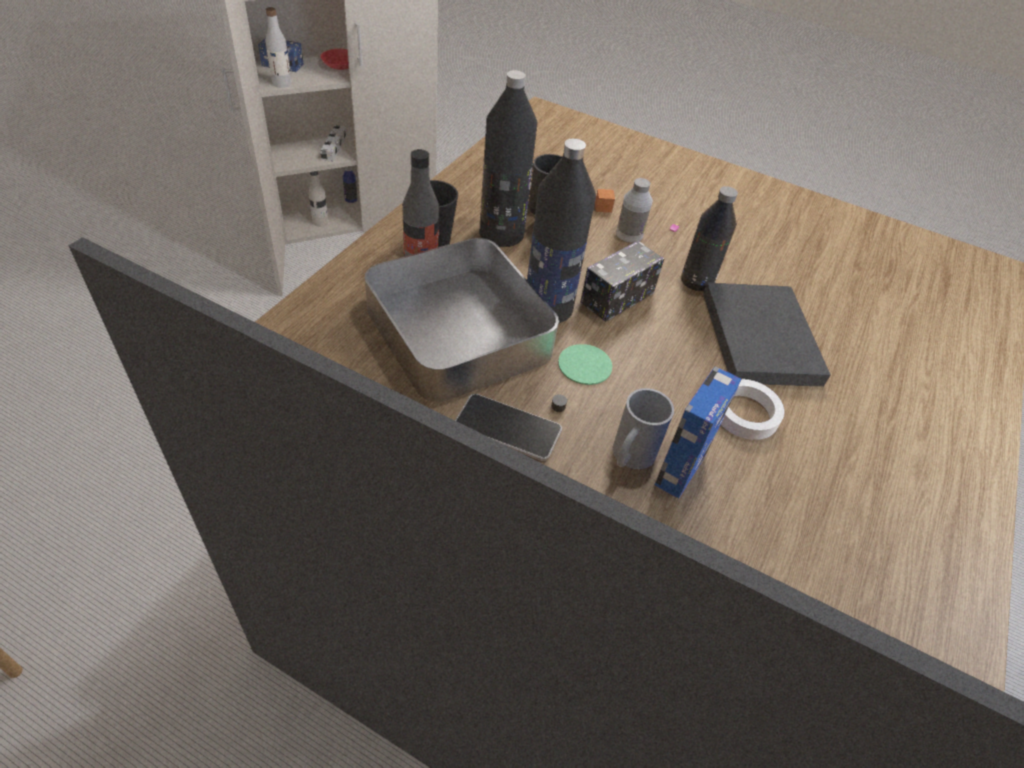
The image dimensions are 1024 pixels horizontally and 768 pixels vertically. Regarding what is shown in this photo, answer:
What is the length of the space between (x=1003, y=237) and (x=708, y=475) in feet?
9.79

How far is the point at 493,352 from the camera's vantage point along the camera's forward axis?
42.18 inches

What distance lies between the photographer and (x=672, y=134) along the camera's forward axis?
3.58 metres

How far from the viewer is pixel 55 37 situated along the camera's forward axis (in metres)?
3.71

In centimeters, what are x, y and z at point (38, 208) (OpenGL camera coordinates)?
(-181.4, 67.2, -275.5)

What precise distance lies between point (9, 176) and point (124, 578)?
1994 millimetres

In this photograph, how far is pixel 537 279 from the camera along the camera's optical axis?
3.847ft

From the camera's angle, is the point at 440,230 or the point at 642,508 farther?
the point at 440,230

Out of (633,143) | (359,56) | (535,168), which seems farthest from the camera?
(359,56)

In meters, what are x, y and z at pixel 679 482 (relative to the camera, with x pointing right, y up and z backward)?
(0.230, -0.135, -0.986)

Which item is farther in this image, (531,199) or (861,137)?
(861,137)

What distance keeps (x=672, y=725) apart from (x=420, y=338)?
671 millimetres

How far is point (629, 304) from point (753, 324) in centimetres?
21.3

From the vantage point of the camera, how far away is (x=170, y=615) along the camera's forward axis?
174.5 cm

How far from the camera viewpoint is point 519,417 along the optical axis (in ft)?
3.52

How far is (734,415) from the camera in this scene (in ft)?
3.58

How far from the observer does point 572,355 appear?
117.8cm
